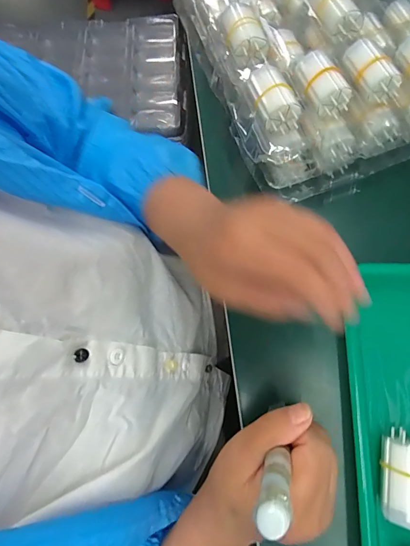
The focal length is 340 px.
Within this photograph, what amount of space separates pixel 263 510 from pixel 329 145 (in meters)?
0.291

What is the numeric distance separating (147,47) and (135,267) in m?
0.630

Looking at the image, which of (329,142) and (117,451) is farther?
(329,142)

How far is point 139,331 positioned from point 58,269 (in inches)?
3.31

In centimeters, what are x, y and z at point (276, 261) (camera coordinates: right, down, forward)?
(4.6, -1.0, 20.0)

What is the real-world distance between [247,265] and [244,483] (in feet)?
0.471

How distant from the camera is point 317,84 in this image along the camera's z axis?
0.924ft

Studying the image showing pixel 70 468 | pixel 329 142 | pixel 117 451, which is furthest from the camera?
pixel 329 142

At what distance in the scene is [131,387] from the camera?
0.276m

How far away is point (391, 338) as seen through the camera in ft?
1.123

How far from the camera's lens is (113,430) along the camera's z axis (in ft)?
0.847

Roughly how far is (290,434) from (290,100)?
270 mm

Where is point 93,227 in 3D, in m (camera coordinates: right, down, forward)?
(-0.080, -0.040, 0.276)

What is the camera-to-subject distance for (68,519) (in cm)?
21.4

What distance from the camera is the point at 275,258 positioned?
0.656 ft

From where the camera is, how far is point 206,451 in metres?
0.455

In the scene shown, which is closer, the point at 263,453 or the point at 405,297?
the point at 263,453

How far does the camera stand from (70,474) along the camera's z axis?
23.0 centimetres

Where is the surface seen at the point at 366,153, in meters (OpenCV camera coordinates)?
(0.179, -0.133, 0.330)

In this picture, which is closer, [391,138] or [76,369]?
[76,369]

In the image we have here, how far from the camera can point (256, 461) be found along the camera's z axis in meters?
0.241

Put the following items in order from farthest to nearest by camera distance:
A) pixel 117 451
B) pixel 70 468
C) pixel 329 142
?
pixel 329 142 > pixel 117 451 > pixel 70 468

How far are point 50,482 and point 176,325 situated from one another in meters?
0.157
